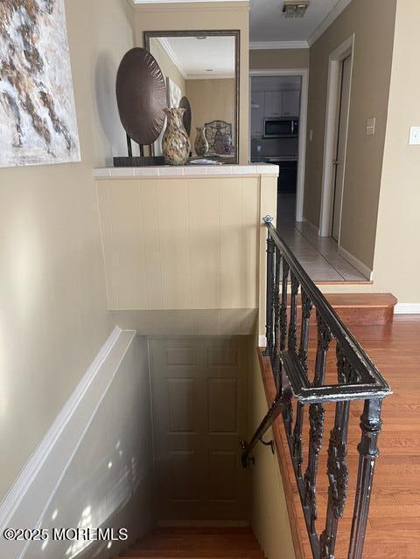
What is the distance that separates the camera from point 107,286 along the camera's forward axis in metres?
2.53

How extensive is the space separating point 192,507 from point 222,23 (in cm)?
439

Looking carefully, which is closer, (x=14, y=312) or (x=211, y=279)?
(x=14, y=312)

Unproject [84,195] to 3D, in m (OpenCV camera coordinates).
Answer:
(-0.66, -0.44, 2.16)

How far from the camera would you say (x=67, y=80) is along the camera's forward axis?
1.83 metres

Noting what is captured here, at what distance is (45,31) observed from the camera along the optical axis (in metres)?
1.59

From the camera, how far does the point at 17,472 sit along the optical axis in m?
1.46

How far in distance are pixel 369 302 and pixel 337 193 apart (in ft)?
6.20

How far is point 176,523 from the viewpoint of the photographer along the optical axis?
4.04 meters

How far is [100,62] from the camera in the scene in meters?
2.38

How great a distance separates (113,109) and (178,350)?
6.30ft

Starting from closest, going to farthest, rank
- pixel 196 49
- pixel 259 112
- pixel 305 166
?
pixel 196 49, pixel 305 166, pixel 259 112

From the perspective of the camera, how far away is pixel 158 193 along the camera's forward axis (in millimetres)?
2373

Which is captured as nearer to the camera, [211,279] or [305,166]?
[211,279]

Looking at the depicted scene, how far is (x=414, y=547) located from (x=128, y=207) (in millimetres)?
2018

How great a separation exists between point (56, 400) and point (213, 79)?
9.61 feet

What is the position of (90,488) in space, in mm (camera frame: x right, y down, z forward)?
(-591, 1037, 2047)

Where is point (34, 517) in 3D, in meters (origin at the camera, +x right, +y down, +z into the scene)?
(-0.60, 0.82, 1.41)

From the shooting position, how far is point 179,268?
2510mm

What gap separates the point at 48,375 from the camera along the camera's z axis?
170 centimetres

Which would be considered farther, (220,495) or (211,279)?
(220,495)

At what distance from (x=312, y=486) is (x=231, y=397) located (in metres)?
2.33

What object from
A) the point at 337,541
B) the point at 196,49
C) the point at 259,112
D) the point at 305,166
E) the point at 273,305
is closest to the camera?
the point at 337,541
